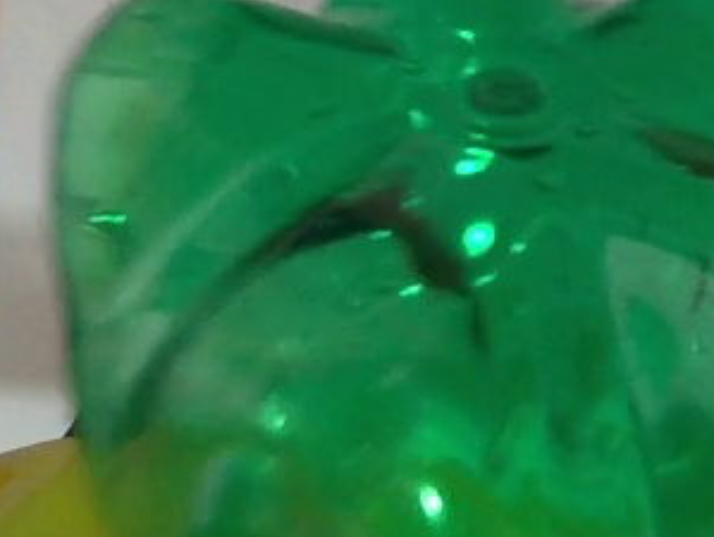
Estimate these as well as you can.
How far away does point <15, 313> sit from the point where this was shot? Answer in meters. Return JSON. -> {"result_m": 0.704}
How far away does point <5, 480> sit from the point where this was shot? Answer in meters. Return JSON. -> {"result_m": 0.089}
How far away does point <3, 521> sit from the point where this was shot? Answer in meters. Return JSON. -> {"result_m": 0.082}
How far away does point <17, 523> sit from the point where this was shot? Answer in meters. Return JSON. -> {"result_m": 0.084}
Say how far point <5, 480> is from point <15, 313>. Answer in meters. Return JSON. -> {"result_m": 0.648}
